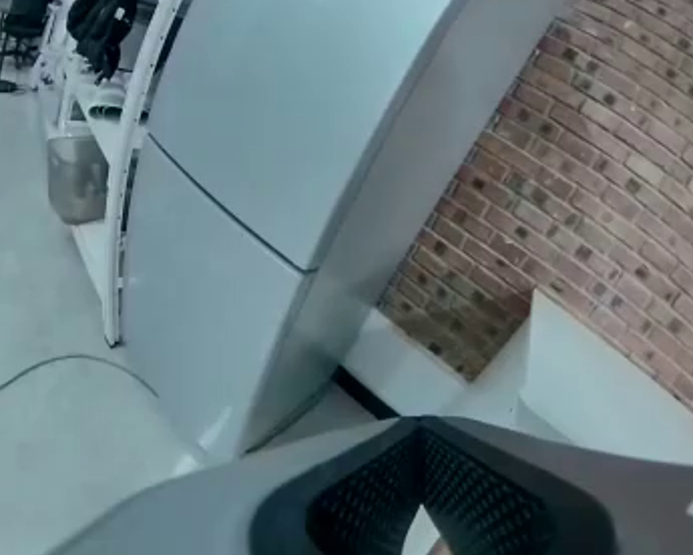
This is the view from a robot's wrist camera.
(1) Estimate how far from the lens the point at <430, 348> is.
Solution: About 102.2 cm
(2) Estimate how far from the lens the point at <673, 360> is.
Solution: About 56.9 cm
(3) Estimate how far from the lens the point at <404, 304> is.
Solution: About 104.8 cm
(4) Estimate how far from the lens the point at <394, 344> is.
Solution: About 106.4 cm
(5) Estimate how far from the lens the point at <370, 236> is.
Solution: About 56.7 cm
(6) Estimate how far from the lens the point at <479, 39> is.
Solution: About 35.8 cm
